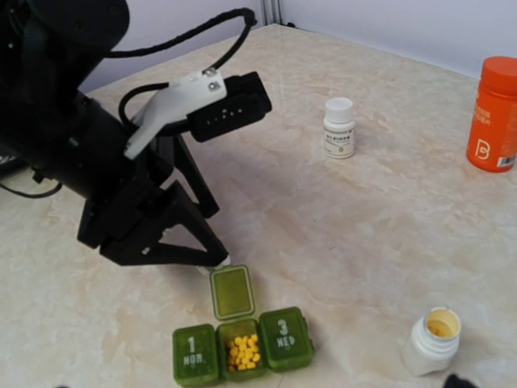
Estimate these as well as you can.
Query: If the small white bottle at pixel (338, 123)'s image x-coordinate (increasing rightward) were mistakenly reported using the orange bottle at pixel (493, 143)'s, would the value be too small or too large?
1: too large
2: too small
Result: 1
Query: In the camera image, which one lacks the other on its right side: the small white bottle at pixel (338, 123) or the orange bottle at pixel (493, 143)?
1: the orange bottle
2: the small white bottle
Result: 1
